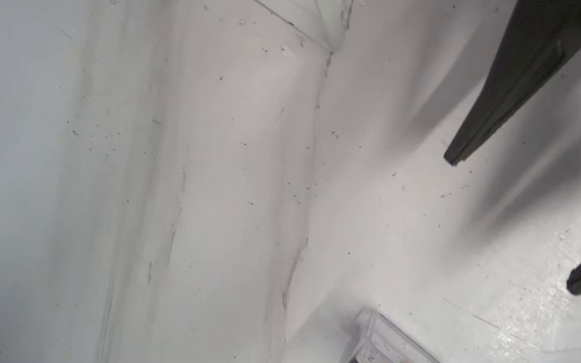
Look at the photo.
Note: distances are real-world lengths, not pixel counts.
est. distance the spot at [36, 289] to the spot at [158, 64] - 20.3 centimetres
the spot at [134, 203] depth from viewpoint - 29.0 centimetres
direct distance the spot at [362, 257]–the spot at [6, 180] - 30.1 centimetres
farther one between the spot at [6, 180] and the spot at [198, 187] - the spot at [6, 180]
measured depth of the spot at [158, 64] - 28.8 centimetres
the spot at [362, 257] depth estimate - 24.1 centimetres
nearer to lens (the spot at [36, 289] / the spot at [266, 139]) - the spot at [266, 139]
